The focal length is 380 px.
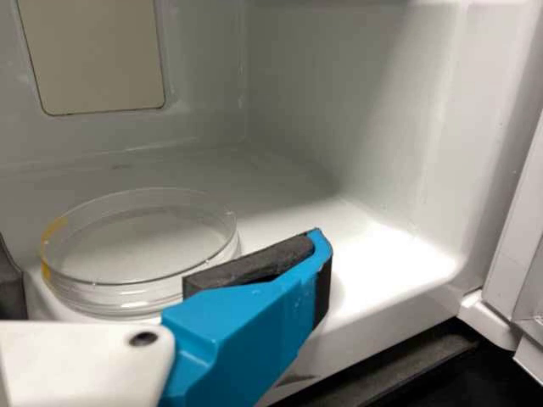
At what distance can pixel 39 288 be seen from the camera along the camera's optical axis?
0.189 m

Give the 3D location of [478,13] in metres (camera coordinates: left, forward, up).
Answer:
(-0.088, 0.160, 0.078)

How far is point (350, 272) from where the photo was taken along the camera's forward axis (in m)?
0.202

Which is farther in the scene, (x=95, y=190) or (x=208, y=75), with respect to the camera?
(x=208, y=75)

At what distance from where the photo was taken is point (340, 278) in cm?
19.7

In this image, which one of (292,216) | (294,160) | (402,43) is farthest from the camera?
(294,160)

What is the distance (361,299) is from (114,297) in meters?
0.114

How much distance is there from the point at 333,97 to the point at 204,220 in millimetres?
124

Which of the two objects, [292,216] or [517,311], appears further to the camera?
[292,216]

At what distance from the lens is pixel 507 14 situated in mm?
149

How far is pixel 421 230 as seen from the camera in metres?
0.217

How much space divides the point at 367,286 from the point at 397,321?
22 mm

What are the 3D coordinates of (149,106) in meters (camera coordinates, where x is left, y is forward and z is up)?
(0.116, 0.375, 0.092)

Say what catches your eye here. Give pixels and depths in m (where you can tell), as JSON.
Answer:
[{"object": "white box incubator", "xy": [383, 128], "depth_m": 0.230}, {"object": "round clear plastic petri dish", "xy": [140, 247]}]

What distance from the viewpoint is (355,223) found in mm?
250

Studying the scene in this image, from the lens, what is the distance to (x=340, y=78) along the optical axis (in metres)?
0.258

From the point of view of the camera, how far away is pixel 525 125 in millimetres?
161

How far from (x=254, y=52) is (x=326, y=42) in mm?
122
